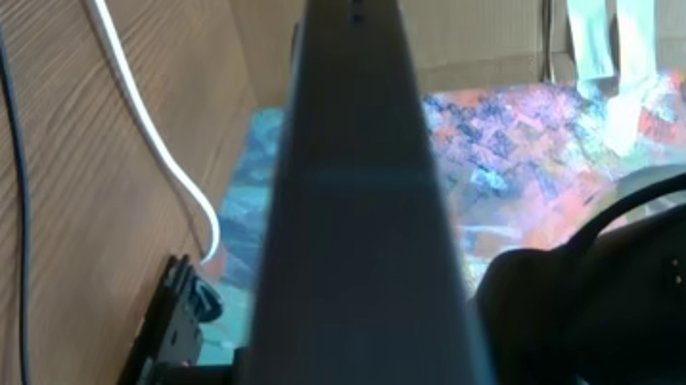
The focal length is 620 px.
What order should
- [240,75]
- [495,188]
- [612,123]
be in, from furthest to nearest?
1. [495,188]
2. [612,123]
3. [240,75]

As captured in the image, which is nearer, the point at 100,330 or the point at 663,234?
the point at 663,234

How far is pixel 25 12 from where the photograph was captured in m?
0.422

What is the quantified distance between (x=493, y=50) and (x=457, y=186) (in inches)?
10.27

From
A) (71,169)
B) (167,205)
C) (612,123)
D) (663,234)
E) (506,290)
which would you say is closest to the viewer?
(663,234)

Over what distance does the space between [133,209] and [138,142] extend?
0.065 m

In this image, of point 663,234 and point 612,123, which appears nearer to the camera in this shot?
point 663,234

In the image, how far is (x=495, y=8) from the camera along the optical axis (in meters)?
0.856

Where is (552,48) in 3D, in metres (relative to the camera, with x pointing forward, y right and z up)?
(0.886, 0.303, 0.207)

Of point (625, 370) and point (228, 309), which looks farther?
point (228, 309)

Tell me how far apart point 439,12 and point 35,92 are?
23.16 inches

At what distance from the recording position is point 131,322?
0.531 meters

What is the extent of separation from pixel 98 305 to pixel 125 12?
26.5 centimetres

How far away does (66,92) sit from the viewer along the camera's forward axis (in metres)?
0.464

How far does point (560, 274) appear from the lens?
214 mm

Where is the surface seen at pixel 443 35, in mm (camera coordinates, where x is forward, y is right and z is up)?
(886, 145, 226)

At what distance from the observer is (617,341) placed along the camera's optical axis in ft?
0.624

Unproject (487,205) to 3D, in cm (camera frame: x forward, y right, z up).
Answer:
(108.9, 25.4, -2.3)

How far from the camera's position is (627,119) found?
960 mm

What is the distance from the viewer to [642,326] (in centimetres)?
18.2

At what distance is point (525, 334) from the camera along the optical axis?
22.5cm

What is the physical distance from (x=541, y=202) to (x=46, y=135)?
2.770 feet

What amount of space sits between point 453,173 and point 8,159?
0.766 meters
